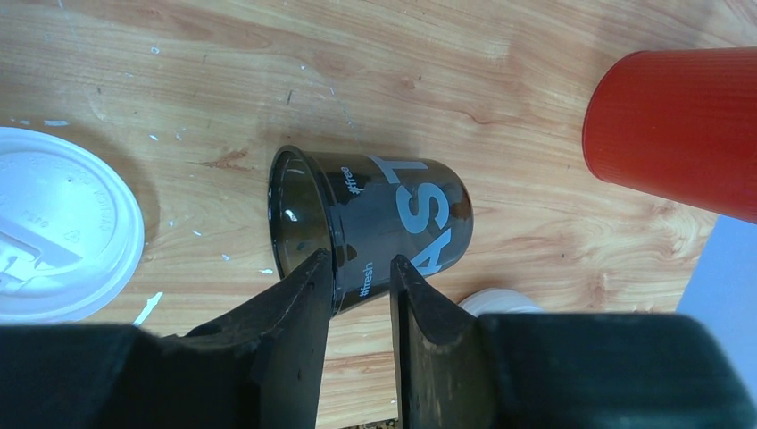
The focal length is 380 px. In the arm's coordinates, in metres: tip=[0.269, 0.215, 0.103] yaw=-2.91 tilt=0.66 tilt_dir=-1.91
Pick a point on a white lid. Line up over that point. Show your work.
White lid: pixel (71, 227)
Going straight down, the gripper lands at: (351, 249)
Offset right in the picture ≈ -0.116 m
Offset up in the picture ≈ 0.002 m
Picture right, in the arm's axes = (cos(yaw), sin(yaw)) = (cos(-2.91), sin(-2.91)) = (-0.973, -0.230)
Picture up, in the arm's axes = (-sin(yaw), cos(yaw)) = (0.230, -0.973)
Move = offset right · picture right + offset up · picture up = -0.116 · (-0.973, -0.230) + 0.002 · (0.230, -0.973) = (0.113, 0.025) m
Goal = tip + move = (0.269, 0.215) + (0.113, 0.025) = (0.382, 0.240) m
Length of the move = √(0.113² + 0.025²) = 0.116 m
Lined up before the move (within 0.02 m)? 0.116 ≥ 0.02, so no
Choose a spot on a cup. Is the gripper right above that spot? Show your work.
Cup: pixel (374, 207)
Going straight down, the gripper lands at: (351, 249)
Offset right in the picture ≈ 0.014 m
Offset up in the picture ≈ 0.013 m
Picture right, in the arm's axes = (cos(yaw), sin(yaw)) = (cos(-2.91), sin(-2.91)) = (-0.973, -0.230)
Picture up, in the arm's axes = (-sin(yaw), cos(yaw)) = (0.230, -0.973)
Move = offset right · picture right + offset up · picture up = 0.014 · (-0.973, -0.230) + 0.013 · (0.230, -0.973) = (-0.011, -0.016) m
Goal = tip + move = (0.269, 0.215) + (-0.011, -0.016) = (0.258, 0.199) m
Length of the move = √((-0.011)² + (-0.016)²) = 0.019 m
Lined up (within 0.02 m)? 0.019 < 0.02, so yes
